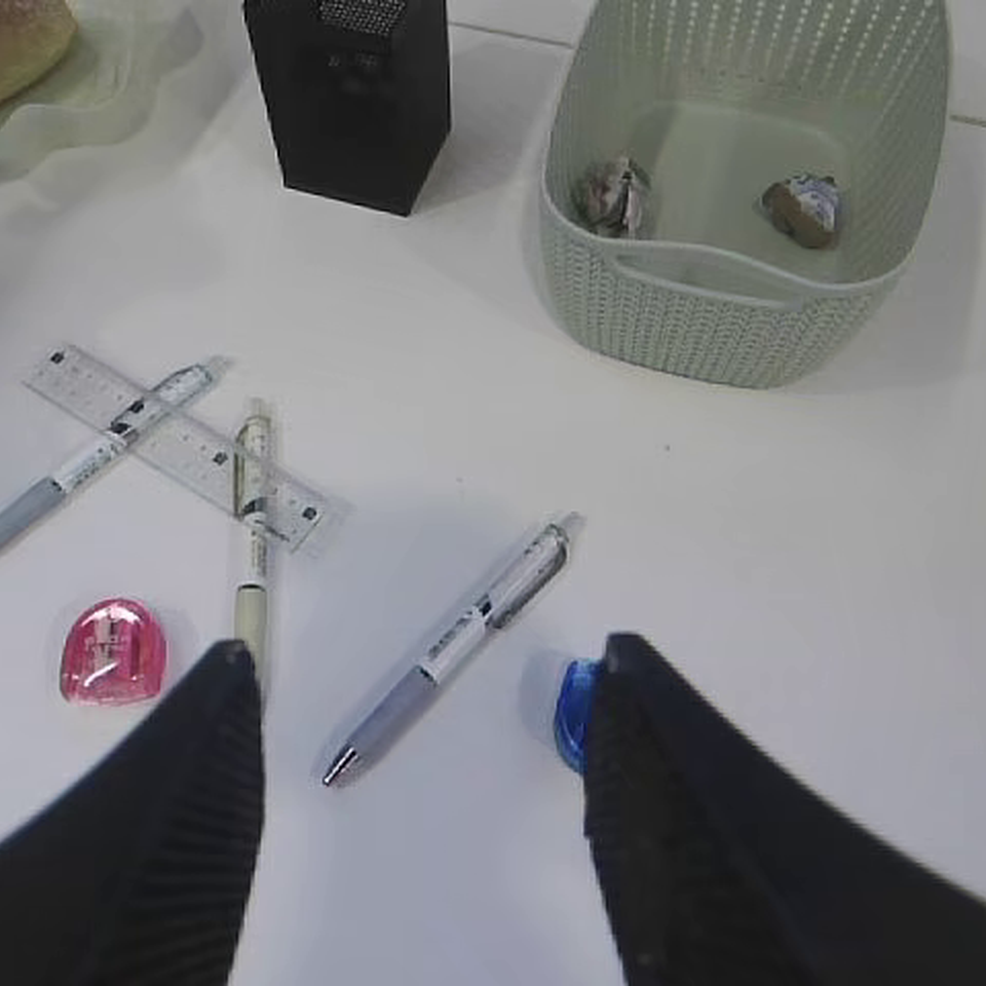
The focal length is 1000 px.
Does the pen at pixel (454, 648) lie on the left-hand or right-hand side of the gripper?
Right
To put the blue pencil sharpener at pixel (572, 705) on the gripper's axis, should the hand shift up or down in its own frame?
Down
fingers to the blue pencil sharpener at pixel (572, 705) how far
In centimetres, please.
Approximately 27.1 cm
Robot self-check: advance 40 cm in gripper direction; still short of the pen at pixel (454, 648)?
No
